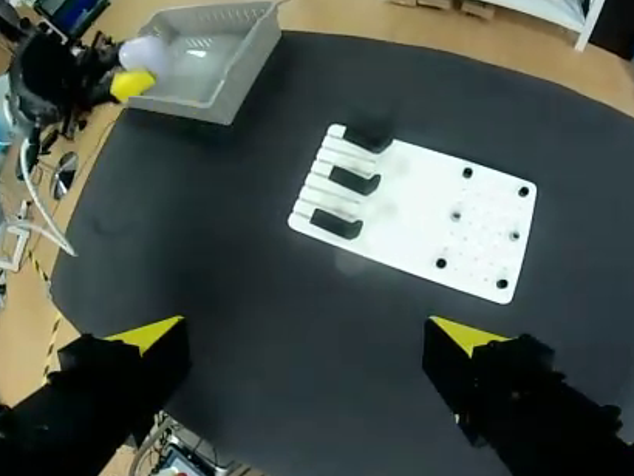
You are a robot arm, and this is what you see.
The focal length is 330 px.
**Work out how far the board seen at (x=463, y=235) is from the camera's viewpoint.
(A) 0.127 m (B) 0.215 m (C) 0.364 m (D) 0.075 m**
C

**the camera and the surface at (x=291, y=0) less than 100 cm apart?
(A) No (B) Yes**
A

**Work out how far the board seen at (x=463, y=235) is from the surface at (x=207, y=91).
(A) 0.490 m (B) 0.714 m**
A

